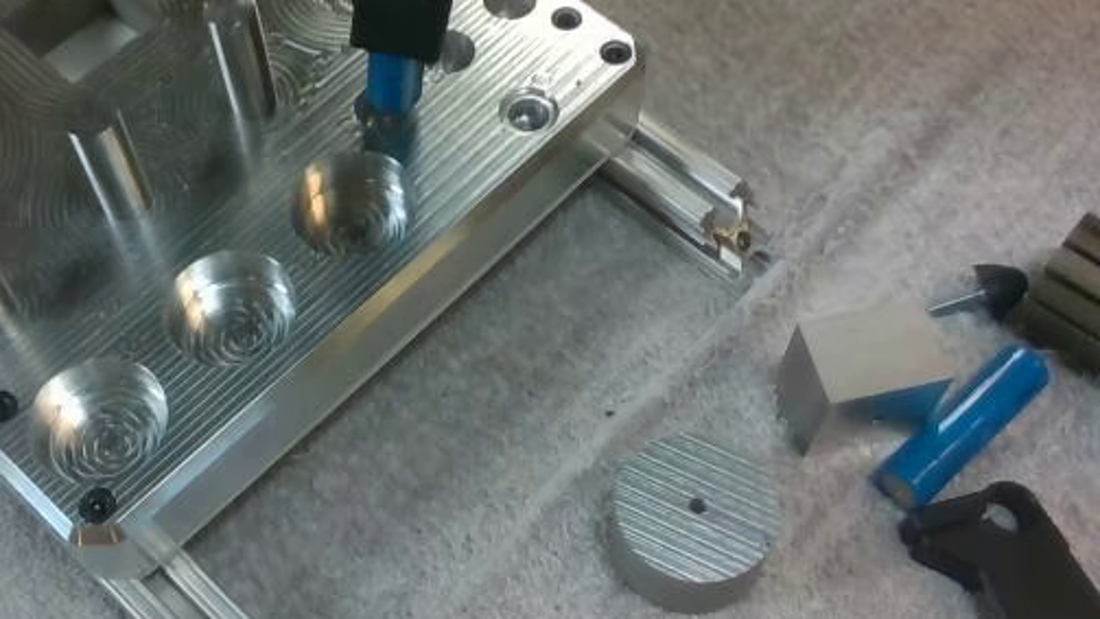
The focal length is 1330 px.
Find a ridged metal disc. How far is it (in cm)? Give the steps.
Pixel: (694, 530)
Endpoints: (650, 600), (725, 449)
Apparent size = sqrt((725 - 650)^2 + (600 - 449)^2) = 169 px
Physical size: about 5.2 cm
Distance from the camera = focal length * physical size / apparent size = 1330 * 5.2 / 169 = 40.9 cm
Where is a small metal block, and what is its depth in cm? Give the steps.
Pixel: (864, 366)
Endpoints: (777, 393), (945, 351)
Apparent size = sqrt((945 - 777)^2 + (393 - 351)^2) = 173 px
Physical size: about 5.3 cm
Distance from the camera = focal length * physical size / apparent size = 1330 * 5.3 / 173 = 40.7 cm
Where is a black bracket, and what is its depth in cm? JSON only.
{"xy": [991, 541], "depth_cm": 40.9}
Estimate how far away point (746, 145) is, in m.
0.494
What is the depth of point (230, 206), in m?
0.423
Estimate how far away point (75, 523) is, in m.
0.377
